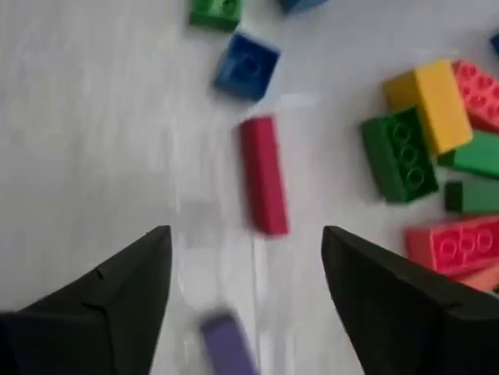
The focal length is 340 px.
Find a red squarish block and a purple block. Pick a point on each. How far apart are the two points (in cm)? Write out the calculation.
Red squarish block: at (263, 182), depth ≈ 21.2 cm
Purple block: at (229, 353), depth ≈ 21.1 cm
Gap in the image plane ≈ 10.9 cm
Depth gap = 21.2 - 21.1 = 0.1 cm
Straight-line distance = √(gap in the image plane² + depth gap²) = √(10.9² + 0.1²) = 10.9 cm
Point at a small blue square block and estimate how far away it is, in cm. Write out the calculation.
Position in the image: (252, 57)
Opposite edges: (237, 95), (257, 42)
Size in pixels = √((257 - 237)² + (95 - 42)²) = 57 px
True size ≈ 3.5 cm
Distance = focal length · true size / size in pixels = 340 · 3.5 / 57 = 20.9 cm
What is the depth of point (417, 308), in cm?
6.5
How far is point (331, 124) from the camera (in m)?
0.24
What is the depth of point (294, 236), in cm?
23.6
